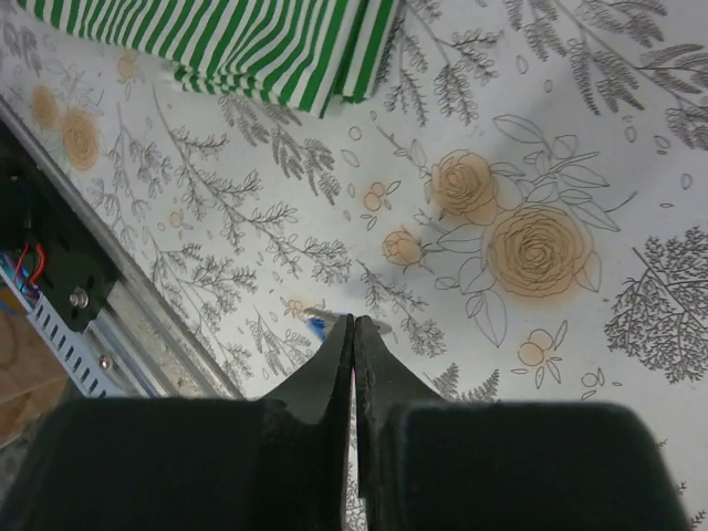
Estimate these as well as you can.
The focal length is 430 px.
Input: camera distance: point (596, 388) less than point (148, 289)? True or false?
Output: True
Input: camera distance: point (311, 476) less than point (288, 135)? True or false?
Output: True
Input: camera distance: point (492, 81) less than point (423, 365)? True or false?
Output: True
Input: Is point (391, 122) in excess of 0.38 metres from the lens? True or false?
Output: False
